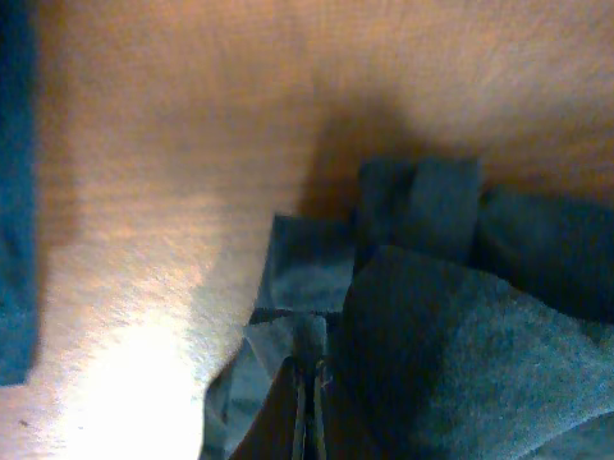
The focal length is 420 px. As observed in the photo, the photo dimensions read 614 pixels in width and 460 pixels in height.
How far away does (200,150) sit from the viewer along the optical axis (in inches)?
6.69

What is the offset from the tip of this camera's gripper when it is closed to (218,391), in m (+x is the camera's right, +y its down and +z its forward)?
(-0.045, 0.047, 0.113)

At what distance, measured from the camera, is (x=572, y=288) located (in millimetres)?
164

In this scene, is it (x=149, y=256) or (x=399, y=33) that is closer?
(x=399, y=33)

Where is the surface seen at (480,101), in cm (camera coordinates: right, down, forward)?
(6.8, -5.0, 16.0)

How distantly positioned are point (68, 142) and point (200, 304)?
8.9 centimetres

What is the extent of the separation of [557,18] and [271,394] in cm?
16.4

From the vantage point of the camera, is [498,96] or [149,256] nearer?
[498,96]

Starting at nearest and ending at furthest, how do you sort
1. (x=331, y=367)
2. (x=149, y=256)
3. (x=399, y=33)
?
(x=331, y=367), (x=399, y=33), (x=149, y=256)

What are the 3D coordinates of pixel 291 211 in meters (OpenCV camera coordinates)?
(-0.007, -0.008, 0.178)

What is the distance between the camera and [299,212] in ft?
0.584

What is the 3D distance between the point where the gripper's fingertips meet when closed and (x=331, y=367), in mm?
13

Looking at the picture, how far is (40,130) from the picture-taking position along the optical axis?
0.554 ft

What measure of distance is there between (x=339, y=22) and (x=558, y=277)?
0.132 m

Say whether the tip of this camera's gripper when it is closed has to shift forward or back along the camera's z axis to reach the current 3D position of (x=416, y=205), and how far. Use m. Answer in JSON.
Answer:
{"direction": "forward", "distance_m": 0.061}

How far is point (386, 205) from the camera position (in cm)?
15.8

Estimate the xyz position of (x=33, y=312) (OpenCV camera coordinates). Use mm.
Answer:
(-126, 38, 192)

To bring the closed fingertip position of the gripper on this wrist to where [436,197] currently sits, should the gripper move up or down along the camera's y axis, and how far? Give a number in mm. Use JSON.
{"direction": "up", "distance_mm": 46}

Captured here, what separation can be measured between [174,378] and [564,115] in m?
0.213

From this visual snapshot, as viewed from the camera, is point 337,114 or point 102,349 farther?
point 102,349

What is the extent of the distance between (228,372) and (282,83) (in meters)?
0.138

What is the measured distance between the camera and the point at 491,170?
16.9cm

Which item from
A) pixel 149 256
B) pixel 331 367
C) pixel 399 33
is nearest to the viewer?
pixel 331 367

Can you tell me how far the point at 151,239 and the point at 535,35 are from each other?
17.5 cm

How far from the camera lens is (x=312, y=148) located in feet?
0.553

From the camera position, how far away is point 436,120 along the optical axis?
0.536ft

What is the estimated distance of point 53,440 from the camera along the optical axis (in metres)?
0.226
